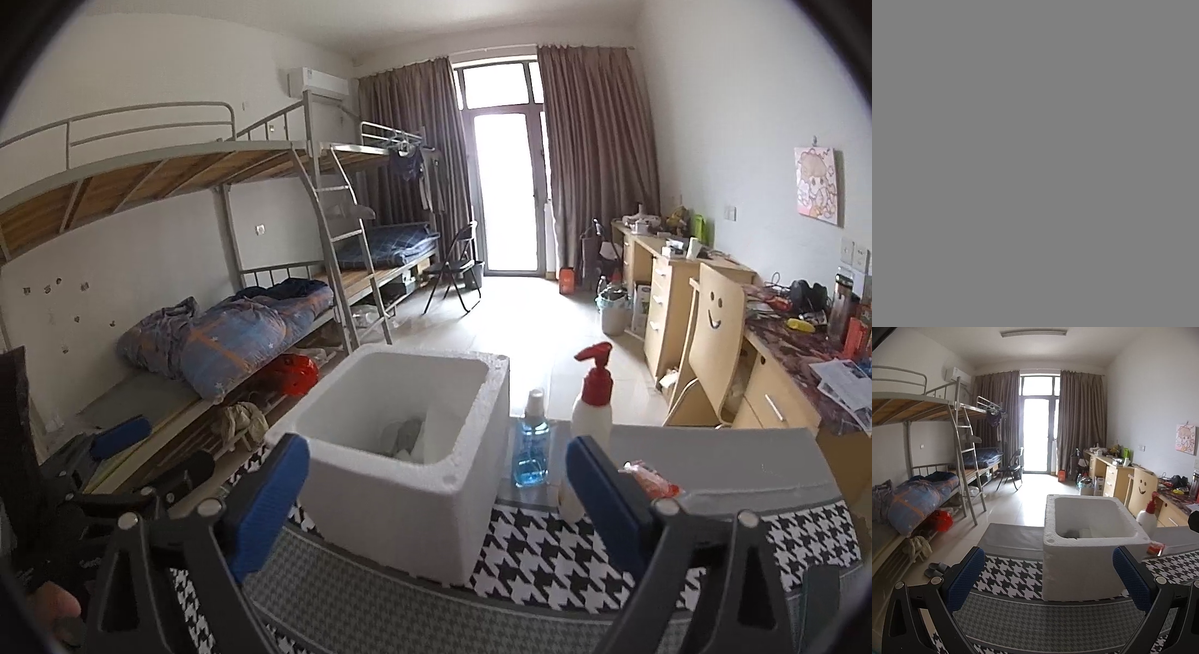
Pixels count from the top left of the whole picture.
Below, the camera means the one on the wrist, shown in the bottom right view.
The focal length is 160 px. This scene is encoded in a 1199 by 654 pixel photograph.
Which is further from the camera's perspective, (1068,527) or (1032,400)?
(1032,400)

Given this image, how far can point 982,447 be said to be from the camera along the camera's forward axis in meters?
3.712

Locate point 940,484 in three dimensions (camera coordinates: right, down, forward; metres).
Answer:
(-1.038, -0.082, 1.454)

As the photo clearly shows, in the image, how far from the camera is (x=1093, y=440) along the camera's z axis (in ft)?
11.486

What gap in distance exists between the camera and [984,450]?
11.557 ft

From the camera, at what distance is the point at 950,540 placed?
1.490 meters

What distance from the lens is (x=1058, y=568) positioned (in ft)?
0.699

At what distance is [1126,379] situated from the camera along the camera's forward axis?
199.9 cm

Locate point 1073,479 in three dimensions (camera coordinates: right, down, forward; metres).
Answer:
(0.855, -0.256, 3.400)

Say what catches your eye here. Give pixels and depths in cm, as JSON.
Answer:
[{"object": "white foam box", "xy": [1087, 546], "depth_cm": 19.2}]

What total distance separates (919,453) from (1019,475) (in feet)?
7.042

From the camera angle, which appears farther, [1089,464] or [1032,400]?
[1032,400]

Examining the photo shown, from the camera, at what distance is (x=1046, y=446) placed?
3815mm

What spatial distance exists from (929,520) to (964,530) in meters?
0.443

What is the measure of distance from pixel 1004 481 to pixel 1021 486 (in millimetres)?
548

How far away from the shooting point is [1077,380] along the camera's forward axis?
2.996 m

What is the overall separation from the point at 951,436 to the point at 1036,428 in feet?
6.740

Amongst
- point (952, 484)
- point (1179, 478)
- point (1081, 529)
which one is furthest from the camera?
point (952, 484)
